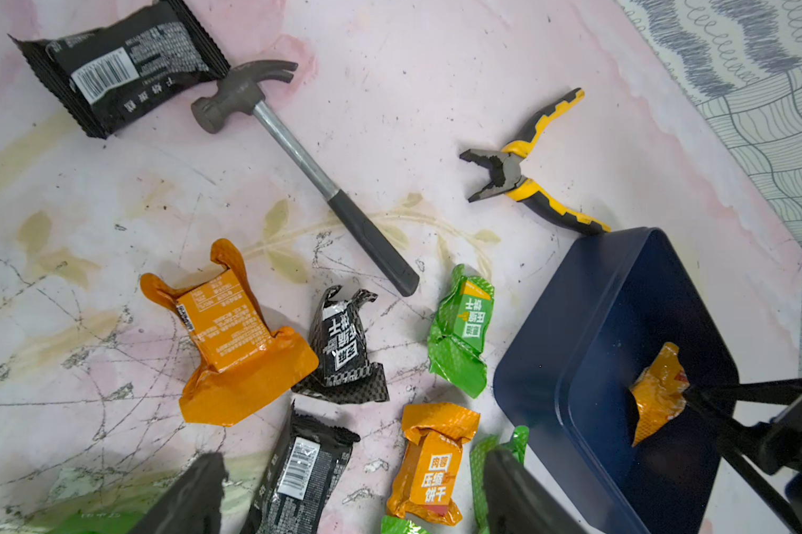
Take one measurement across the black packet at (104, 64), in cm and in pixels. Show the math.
Real size ≈ 7.6 cm
Edge pixels: (52, 92), (194, 18)
Size in pixels = √((194 - 52)² + (92 - 18)²) = 160 px
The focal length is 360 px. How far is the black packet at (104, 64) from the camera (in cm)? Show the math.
Depth = focal length × real size / size in pixels = 360 × 7.6 / 160 = 17.1 cm
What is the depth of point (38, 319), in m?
0.164
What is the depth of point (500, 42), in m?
0.317
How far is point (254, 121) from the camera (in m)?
0.215
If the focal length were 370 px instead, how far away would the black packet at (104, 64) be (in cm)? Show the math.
Depth = focal length × real size / size in pixels = 370 × 7.6 / 160 = 17.6 cm
